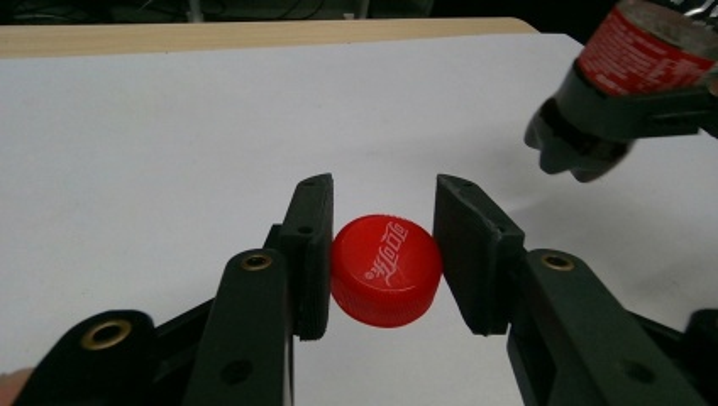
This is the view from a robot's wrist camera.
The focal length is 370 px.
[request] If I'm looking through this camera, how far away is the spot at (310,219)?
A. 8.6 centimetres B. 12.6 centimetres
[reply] A
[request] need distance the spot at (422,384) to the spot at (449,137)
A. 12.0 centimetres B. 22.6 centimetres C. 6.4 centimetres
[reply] B
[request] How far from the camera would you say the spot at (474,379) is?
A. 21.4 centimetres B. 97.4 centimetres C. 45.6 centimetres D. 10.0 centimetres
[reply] A
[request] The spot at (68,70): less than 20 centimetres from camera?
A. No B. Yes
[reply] A
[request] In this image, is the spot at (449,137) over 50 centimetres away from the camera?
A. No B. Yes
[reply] A
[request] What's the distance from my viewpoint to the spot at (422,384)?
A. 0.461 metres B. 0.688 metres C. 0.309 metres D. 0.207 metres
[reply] D
